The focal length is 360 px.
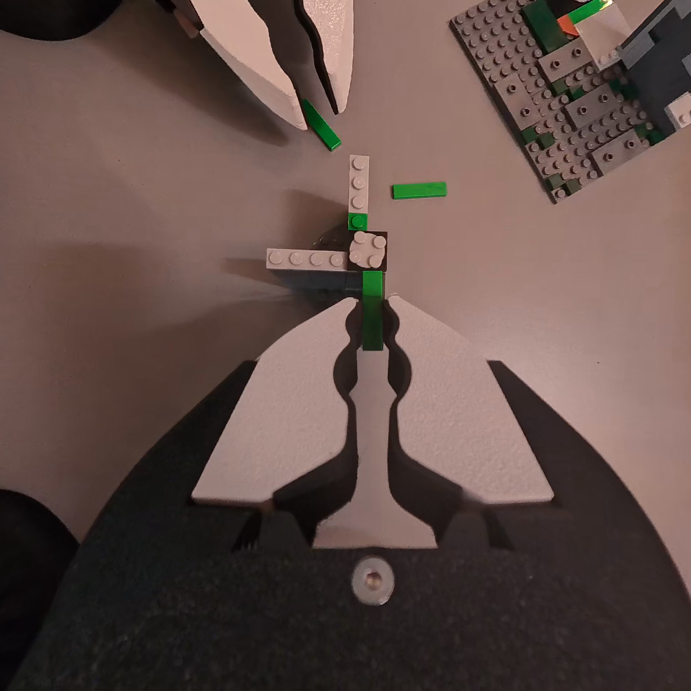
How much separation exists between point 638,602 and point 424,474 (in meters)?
0.034

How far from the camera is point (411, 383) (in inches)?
3.45

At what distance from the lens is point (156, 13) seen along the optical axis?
0.671 feet

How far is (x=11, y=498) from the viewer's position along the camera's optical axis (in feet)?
0.673

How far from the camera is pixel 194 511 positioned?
0.066 meters

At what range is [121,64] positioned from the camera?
205mm

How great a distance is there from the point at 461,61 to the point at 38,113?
9.55 inches

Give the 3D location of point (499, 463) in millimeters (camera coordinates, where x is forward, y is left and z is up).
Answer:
(69, -30, -22)

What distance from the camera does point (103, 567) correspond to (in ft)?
0.195

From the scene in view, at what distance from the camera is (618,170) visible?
0.208 metres

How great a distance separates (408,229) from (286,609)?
0.641 feet

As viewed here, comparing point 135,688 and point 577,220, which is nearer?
point 135,688

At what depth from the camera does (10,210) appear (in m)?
0.208

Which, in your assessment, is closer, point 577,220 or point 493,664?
point 493,664

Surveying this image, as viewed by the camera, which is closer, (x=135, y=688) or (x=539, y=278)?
(x=135, y=688)

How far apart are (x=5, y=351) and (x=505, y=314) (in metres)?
0.278

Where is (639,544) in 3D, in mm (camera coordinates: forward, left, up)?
(56, -47, -31)

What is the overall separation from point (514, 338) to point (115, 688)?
215 mm

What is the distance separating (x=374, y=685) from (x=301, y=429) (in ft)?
0.141

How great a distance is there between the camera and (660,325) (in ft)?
0.693

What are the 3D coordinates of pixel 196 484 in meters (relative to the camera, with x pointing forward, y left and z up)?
(0.070, 0.026, -0.025)
